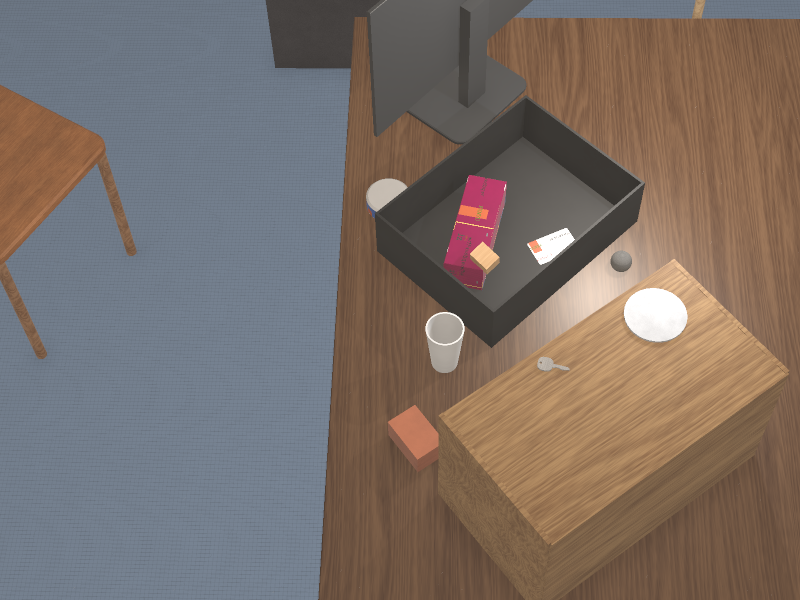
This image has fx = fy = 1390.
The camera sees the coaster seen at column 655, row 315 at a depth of 7.2 ft.
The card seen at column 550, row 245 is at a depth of 8.6 ft.
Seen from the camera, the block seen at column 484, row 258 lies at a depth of 8.2 ft.
